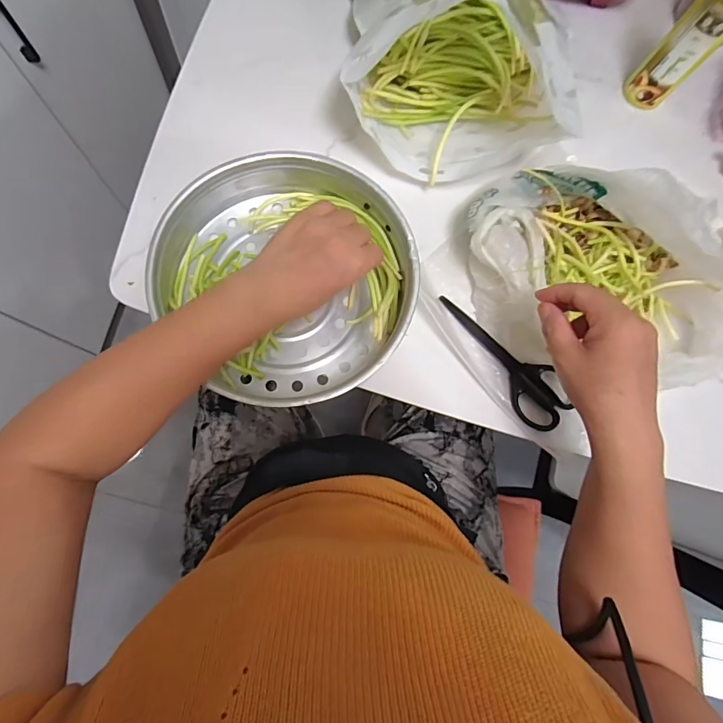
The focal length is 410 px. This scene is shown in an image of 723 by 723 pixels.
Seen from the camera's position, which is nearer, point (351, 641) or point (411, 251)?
point (351, 641)

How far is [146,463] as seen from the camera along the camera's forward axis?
45.18 inches

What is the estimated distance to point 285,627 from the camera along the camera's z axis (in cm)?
22.0

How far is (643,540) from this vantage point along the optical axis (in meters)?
0.329

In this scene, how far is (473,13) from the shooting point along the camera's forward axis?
1.497 feet

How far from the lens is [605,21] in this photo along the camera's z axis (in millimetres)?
610

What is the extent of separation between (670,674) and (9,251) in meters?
1.008

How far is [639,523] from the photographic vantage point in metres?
0.328

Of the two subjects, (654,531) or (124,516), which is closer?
(654,531)

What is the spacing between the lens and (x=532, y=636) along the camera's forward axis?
0.824 ft

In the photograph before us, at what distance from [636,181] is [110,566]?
1359mm

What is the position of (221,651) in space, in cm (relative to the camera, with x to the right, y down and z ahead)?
(-7.1, 14.3, 20.1)

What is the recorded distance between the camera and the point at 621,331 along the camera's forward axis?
1.052ft

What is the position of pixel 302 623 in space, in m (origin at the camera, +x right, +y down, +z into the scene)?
(-0.034, 0.142, 0.225)

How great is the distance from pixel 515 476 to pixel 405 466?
833mm

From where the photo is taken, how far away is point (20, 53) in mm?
607

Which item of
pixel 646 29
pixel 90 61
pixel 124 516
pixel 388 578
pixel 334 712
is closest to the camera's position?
pixel 334 712

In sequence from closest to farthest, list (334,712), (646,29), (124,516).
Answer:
(334,712), (646,29), (124,516)

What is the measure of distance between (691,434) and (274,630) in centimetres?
54.8

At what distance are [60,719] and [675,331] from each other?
0.596 m

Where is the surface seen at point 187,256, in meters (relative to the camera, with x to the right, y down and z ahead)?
(-0.195, -0.117, 0.433)

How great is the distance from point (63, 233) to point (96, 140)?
0.220 meters

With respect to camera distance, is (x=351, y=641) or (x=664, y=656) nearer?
(x=351, y=641)
